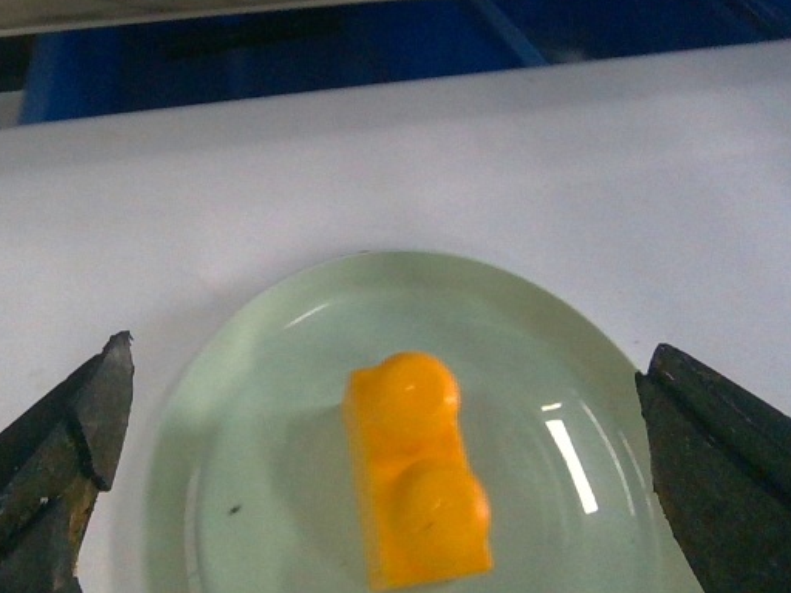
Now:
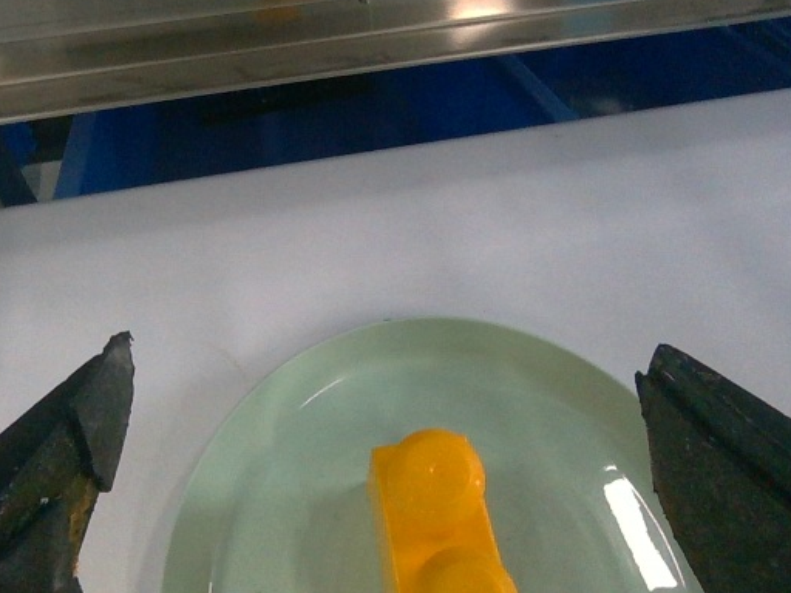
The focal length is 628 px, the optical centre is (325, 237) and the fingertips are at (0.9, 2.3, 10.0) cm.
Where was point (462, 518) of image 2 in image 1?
[435, 433]
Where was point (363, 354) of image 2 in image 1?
[340, 285]
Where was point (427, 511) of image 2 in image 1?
[403, 427]
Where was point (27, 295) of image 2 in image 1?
out of view
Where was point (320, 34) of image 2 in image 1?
out of view
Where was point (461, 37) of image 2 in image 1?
out of view
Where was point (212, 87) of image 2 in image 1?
[193, 10]
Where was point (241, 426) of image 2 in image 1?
[220, 351]
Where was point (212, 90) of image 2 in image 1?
[189, 14]
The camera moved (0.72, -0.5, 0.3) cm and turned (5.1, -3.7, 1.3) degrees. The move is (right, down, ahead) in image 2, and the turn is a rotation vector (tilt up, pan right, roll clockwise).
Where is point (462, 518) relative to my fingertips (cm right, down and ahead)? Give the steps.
Same point in image 1: (435, 433)
Lens distortion: small
Corrected for the turn = (435, 433) rotated by (-5.1, 3.7, -1.3) degrees = (487, 496)
Disparity in x = 487 - 462 = 25 px
Pixels from centre = 487 - 325 = 162 px
Depth = (focal length · move right - pixels from centre · move ahead) / disparity = (628 · 0.72 - 162 · 0.3) / 25 = (452.16 - 48.6) / 25 = 403.56 / 25 = 16.1 cm
Right of the camera = (x - centre x) · depth / focal length = (462 - 325) · 16.1 / 628 = 3.5 cm
Down from the camera = (y - centre y) · depth / focal length = (518 - 237) · 16.1 / 628 = 7.2 cm
Offset = (right, down, depth) - fingertips = (3.5, 7.2, 16.1) - (0.9, 2.3, 10.0) = (2.6, 4.9, 6.1) cm
Between the fingers? no
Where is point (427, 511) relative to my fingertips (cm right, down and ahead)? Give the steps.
Same point in image 1: (403, 427)
Lens distortion: small
Corrected for the turn = (403, 427) rotated by (-5.1, 3.7, -1.3) degrees = (453, 490)
Disparity in x = 453 - 427 = 26 px
Pixels from centre = 453 - 325 = 128 px
Depth = (focal length · move right - pixels from centre · move ahead) / disparity = (628 · 0.72 - 128 · 0.3) / 26 = (452.16 - 38.4) / 26 = 413.76 / 26 = 15.9 cm
Right of the camera = (x - centre x) · depth / focal length = (427 - 325) · 15.9 / 628 = 2.6 cm
Down from the camera = (y - centre y) · depth / focal length = (511 - 237) · 15.9 / 628 = 6.9 cm
Offset = (right, down, depth) - fingertips = (2.6, 6.9, 15.9) - (0.9, 2.3, 10.0) = (1.7, 4.6, 5.9) cm
Between the fingers? no
